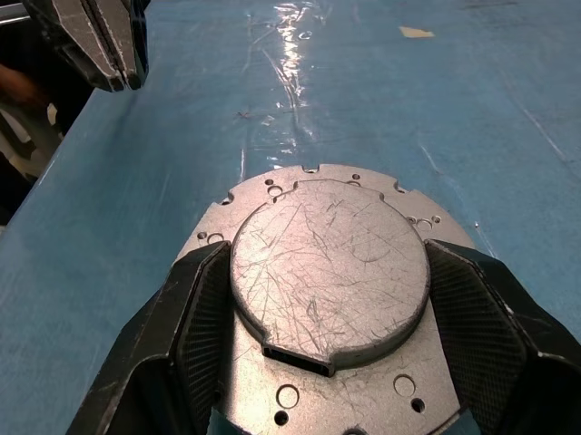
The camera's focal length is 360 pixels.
What's the distance from my viewpoint to the surface at x=458, y=156, in centimetres? A rough figure will do.
=> Somewhere near 20 cm.
What's the distance from my viewpoint to the surface at x=57, y=34, in centimetres? A rough figure will do.
=> Somewhere near 9 cm.
What's the distance from my viewpoint to the surface at x=359, y=65, in centimetres? A rough figure will do.
=> Somewhere near 29 cm.
What's the distance from my viewpoint to the surface at x=549, y=227, in centimetres? A rough figure will do.
=> Somewhere near 16 cm.
What's the distance from my viewpoint to the surface at x=567, y=82, in centimetres? A rough figure will do.
=> Somewhere near 24 cm.
